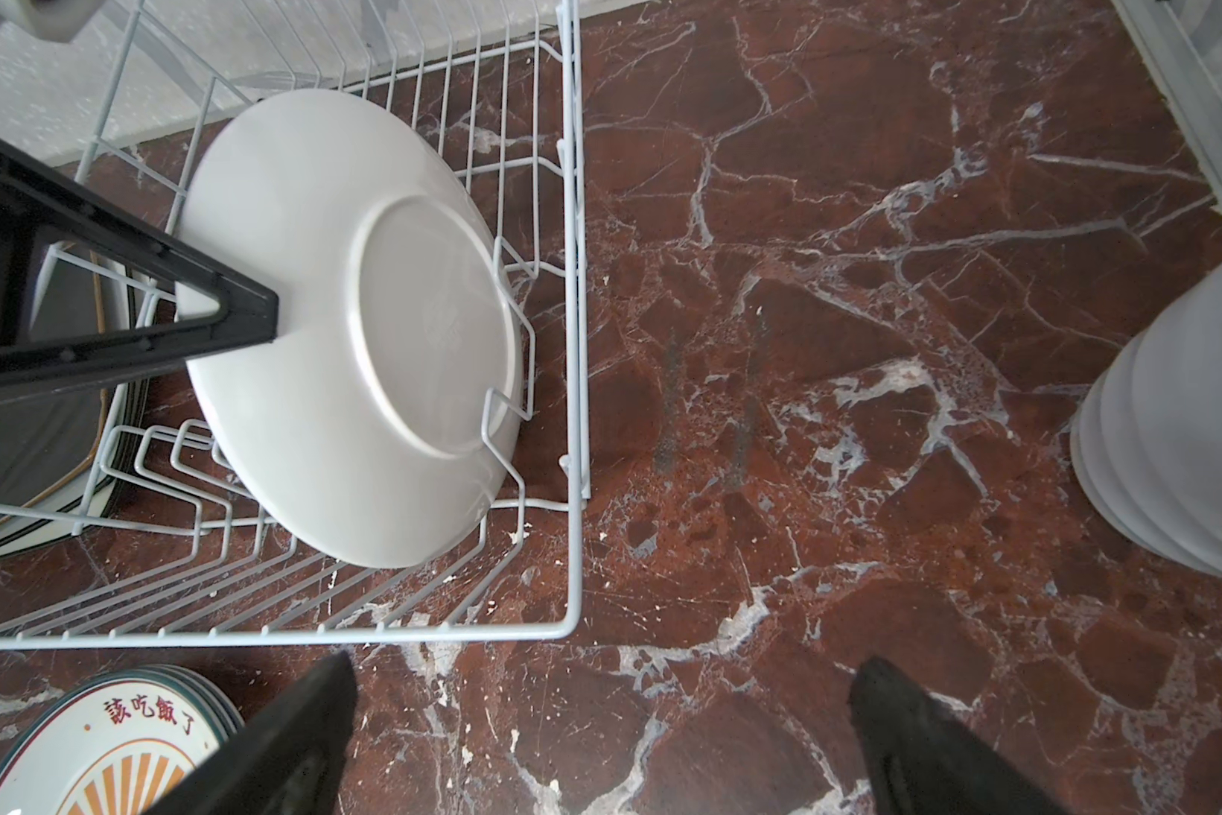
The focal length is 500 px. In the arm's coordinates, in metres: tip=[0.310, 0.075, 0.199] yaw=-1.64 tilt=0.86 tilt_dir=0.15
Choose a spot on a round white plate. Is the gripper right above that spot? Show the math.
Round white plate: pixel (328, 204)
Spot straight below the gripper: (676, 625)
Offset right in the picture: about -0.111 m
Offset up in the picture: about 0.148 m
Picture right, in the arm's axes = (cos(yaw), sin(yaw)) = (cos(-1.64), sin(-1.64)) = (-0.069, -0.998)
Picture up, in the arm's axes = (-sin(yaw), cos(yaw)) = (0.998, -0.069)
Move = offset right * picture right + offset up * picture up = -0.111 * (-0.069, -0.998) + 0.148 * (0.998, -0.069) = (0.155, 0.101) m
Goal = tip + move = (0.310, 0.075) + (0.155, 0.101) = (0.465, 0.176) m
Distance to move = sqrt(0.155^2 + 0.101^2) = 0.185 m
Lined up (within 0.02 m)? 0.185 >= 0.02, so no
